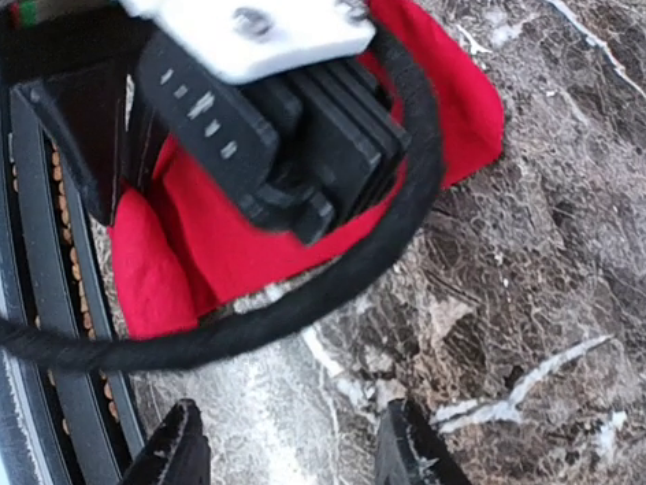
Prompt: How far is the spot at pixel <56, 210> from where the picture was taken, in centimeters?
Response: 19.5 centimeters.

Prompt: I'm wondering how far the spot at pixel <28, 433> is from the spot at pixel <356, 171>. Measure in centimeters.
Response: 19.6 centimeters.

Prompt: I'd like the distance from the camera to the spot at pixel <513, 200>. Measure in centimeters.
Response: 16.1 centimeters.

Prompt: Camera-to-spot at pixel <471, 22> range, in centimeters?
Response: 17.5 centimeters.

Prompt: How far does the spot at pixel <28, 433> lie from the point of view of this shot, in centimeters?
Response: 17.2 centimeters.

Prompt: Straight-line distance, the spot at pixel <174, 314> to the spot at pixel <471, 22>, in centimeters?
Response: 16.3 centimeters.

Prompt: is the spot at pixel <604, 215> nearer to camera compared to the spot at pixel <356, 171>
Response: No.

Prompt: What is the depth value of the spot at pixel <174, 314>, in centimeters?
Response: 15.1 centimeters.

